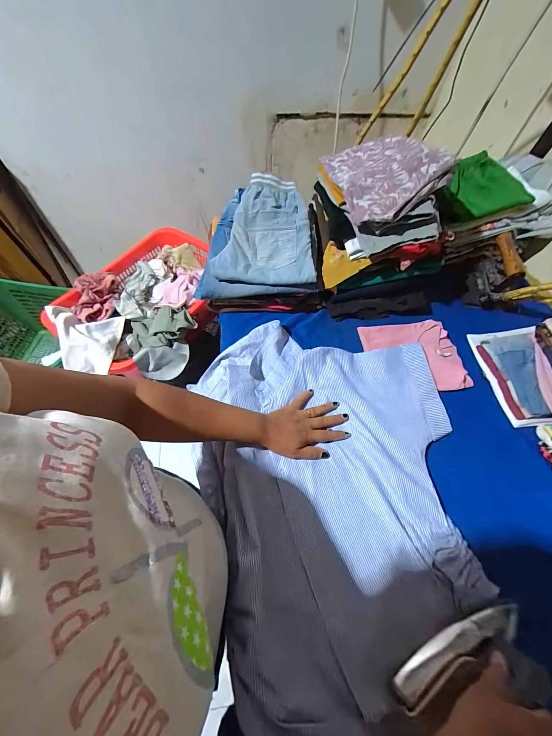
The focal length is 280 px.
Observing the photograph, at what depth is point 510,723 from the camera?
27.3cm

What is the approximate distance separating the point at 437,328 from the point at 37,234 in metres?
1.727

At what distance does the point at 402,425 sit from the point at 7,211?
1744mm

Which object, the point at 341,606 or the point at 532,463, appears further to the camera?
the point at 532,463

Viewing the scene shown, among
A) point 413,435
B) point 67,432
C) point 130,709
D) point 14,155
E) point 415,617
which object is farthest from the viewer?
point 14,155

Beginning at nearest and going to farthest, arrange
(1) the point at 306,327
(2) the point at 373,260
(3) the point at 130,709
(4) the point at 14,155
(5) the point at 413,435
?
(3) the point at 130,709 < (5) the point at 413,435 < (2) the point at 373,260 < (1) the point at 306,327 < (4) the point at 14,155

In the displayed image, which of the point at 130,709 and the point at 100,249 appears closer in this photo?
the point at 130,709

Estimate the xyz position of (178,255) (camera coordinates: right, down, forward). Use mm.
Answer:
(-445, -512, 1290)

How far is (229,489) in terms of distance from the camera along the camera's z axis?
445mm

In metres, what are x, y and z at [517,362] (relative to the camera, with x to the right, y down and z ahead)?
(0.473, -0.011, 0.556)

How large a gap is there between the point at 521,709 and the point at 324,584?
0.216 metres

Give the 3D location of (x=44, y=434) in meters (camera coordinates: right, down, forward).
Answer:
(-0.159, 0.046, 0.195)

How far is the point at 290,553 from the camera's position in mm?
423

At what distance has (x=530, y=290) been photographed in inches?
23.37

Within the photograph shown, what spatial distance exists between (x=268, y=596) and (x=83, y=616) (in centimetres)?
30.3

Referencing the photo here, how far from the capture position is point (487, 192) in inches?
25.61

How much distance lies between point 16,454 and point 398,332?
0.633 m

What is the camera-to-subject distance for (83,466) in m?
0.198

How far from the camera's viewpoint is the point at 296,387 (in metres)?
0.560

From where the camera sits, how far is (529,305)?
0.696 m

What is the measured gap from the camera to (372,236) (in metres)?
0.546

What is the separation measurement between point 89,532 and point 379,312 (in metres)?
0.636

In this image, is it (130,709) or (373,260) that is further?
(373,260)
